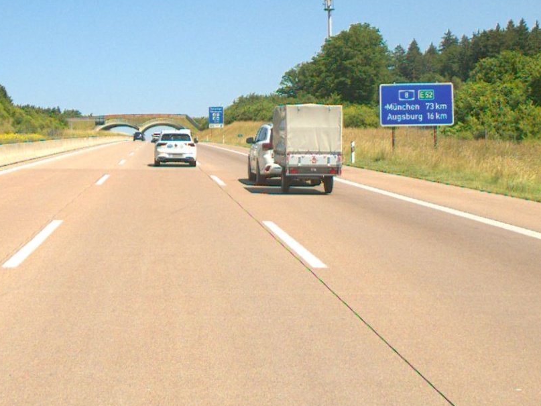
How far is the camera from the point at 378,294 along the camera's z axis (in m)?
10.4

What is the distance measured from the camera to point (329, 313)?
30.5 ft

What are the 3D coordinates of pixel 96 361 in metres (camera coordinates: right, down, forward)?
(-1.17, 1.01, 7.29)

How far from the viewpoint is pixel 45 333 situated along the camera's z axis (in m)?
8.19

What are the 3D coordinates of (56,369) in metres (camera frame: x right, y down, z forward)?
(-1.38, 1.03, 7.00)

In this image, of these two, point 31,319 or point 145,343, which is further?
point 31,319

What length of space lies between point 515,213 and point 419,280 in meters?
9.75

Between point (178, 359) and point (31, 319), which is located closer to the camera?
point (178, 359)

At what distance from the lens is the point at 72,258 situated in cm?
1277

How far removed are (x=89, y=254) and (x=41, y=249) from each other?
0.86 metres

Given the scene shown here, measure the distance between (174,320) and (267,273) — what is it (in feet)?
9.85

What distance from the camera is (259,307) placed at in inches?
378

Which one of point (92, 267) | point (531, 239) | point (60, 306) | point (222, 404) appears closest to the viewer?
point (222, 404)

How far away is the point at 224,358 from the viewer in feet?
24.3

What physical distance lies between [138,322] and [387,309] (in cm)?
221

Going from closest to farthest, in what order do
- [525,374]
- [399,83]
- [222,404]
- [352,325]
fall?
1. [222,404]
2. [525,374]
3. [352,325]
4. [399,83]

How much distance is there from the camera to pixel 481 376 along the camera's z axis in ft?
23.3

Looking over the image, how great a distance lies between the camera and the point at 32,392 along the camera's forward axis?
250 inches

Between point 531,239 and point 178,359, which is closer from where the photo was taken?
point 178,359

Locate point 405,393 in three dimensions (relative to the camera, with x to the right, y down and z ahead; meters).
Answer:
(0.81, 1.09, 6.70)

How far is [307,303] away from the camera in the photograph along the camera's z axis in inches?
385

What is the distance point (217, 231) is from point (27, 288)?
247 inches

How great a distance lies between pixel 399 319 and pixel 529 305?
1.50 metres
